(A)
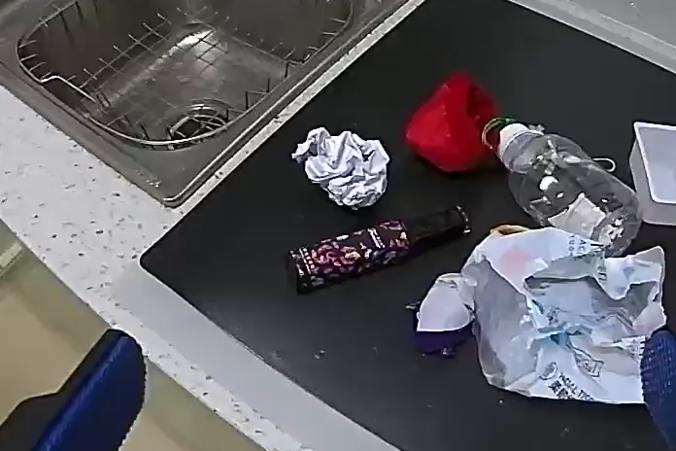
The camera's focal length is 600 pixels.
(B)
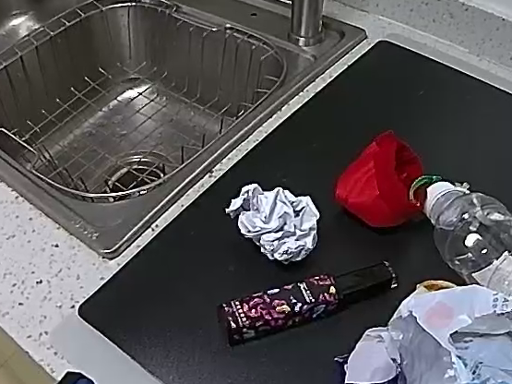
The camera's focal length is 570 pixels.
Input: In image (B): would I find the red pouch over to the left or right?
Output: right
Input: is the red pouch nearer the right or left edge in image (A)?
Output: right
